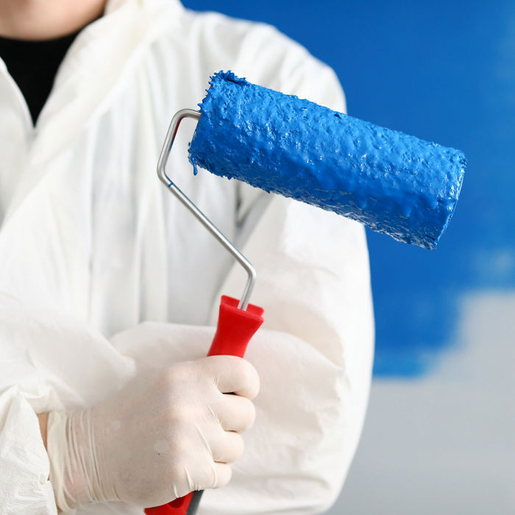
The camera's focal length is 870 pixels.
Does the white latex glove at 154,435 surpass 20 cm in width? no
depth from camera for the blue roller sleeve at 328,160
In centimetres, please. Around 51.7 cm.
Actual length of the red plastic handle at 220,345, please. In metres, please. around 0.149 m
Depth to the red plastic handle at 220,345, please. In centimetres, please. Roughly 59.2 cm.
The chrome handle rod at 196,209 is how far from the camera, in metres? 0.551 m.
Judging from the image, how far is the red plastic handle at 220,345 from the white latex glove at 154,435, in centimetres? Somewhere around 7.5 cm.
